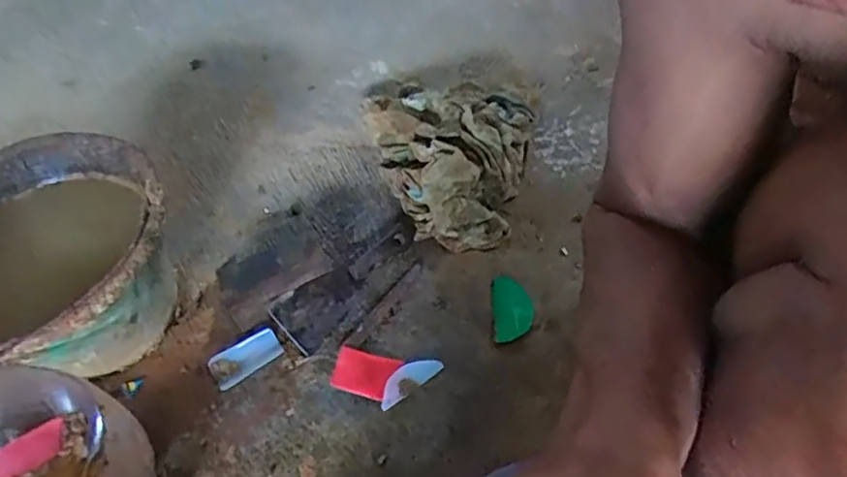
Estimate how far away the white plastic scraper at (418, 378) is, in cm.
63.3
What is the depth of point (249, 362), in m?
0.65
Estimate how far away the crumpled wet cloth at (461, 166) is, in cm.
77.1
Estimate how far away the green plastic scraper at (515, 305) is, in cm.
67.9
